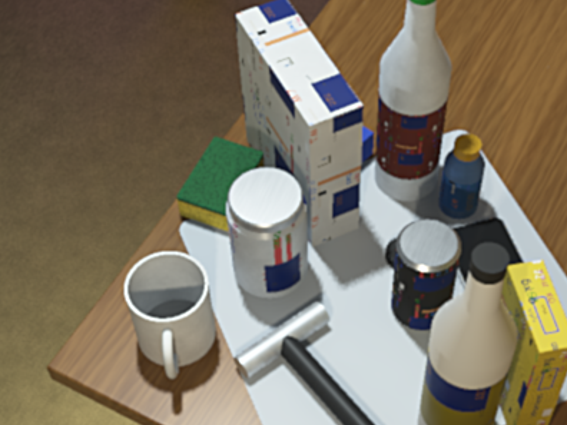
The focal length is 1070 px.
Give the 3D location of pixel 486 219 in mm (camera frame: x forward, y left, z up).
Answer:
(1237, -235, -8)

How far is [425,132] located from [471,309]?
330 millimetres

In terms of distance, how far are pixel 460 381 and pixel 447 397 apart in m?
0.038

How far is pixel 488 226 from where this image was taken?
1.230 metres

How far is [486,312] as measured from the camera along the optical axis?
0.887 meters

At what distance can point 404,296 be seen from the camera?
1117 mm

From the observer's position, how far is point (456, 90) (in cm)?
137.3

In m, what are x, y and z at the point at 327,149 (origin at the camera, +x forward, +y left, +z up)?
(1.106, -0.045, 0.065)

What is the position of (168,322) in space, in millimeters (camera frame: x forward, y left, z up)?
(1072, 115, -111)

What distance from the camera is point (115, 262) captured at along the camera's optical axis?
2.316 metres

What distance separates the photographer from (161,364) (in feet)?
3.754

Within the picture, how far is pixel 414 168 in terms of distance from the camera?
3.998 ft

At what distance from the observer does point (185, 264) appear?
1.129 m

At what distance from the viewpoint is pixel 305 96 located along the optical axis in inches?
42.86
